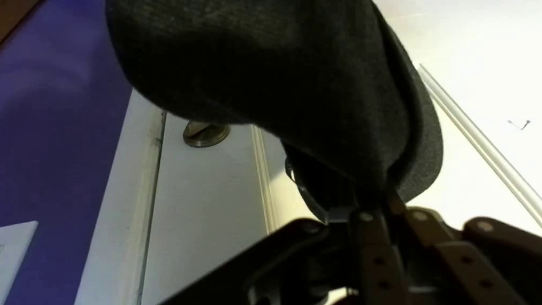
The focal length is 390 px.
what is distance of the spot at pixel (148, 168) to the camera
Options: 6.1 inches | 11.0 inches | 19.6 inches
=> 19.6 inches
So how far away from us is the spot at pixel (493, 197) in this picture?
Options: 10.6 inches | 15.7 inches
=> 15.7 inches
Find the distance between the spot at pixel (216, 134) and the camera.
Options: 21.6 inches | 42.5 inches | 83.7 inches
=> 21.6 inches
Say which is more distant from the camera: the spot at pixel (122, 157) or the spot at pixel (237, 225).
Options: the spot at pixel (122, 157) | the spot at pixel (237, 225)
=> the spot at pixel (122, 157)
